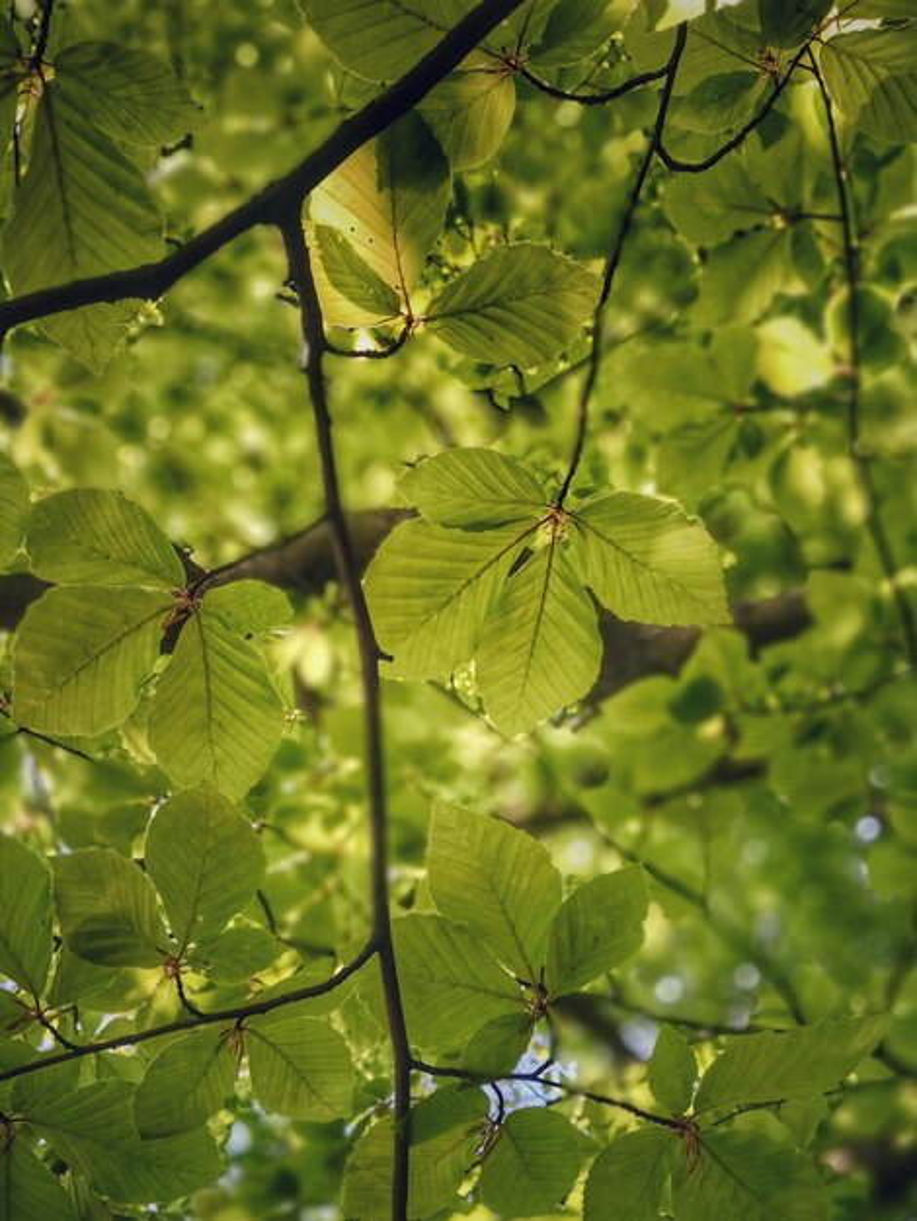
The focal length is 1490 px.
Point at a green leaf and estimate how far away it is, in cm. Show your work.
Location: (121, 1147)
Endpoints: (32, 1106), (209, 1182)
Size in pixels = sqrt((209 - 32)^2 + (1182 - 1106)^2) = 193 px
True size: about 6.9 cm
Distance from the camera = focal length * true size / size in pixels = 1490 * 6.9 / 193 = 53.3 cm
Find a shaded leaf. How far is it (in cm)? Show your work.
Location: (215, 708)
Endpoints: (205, 599), (227, 794)
Size in pixels = sqrt((227 - 205)^2 + (794 - 599)^2) = 196 px
True size: about 7.0 cm
Distance from the camera = focal length * true size / size in pixels = 1490 * 7.0 / 196 = 53.2 cm
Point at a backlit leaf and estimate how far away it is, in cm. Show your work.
Location: (537, 644)
Endpoints: (512, 736), (562, 545)
Size in pixels = sqrt((562 - 512)^2 + (736 - 545)^2) = 197 px
True size: about 7.1 cm
Distance from the camera = focal length * true size / size in pixels = 1490 * 7.1 / 197 = 53.7 cm
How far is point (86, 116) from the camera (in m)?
0.478
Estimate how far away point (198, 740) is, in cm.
53.4
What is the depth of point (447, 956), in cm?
52.5
